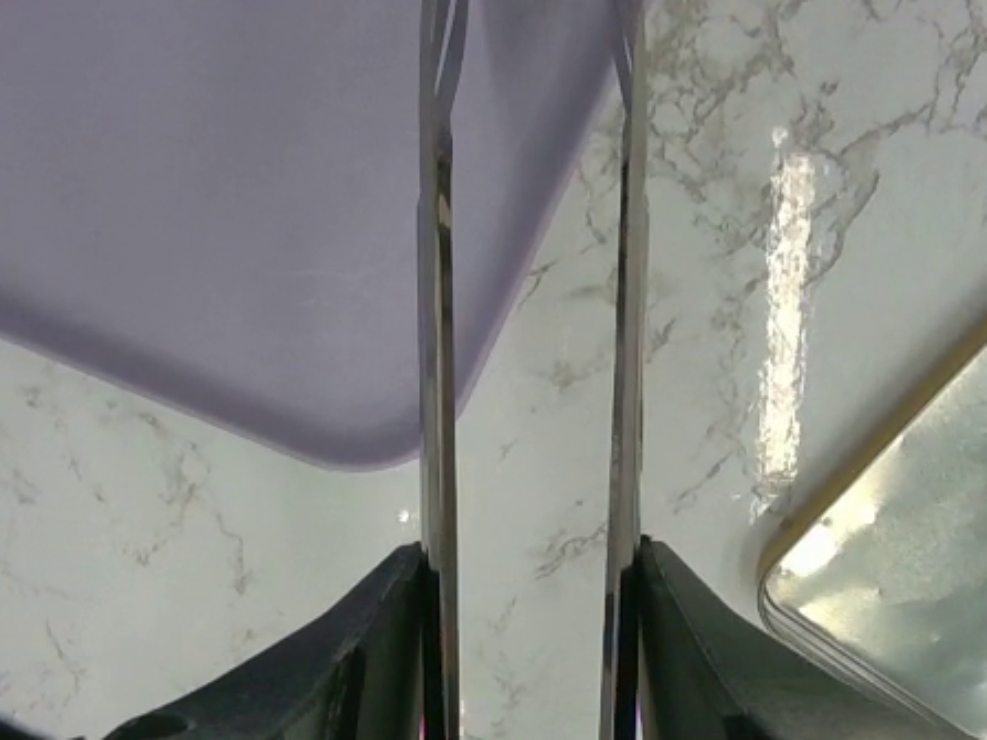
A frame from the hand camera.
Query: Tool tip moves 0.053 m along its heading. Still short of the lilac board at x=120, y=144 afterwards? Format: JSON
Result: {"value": true}
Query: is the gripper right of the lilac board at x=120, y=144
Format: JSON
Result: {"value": true}
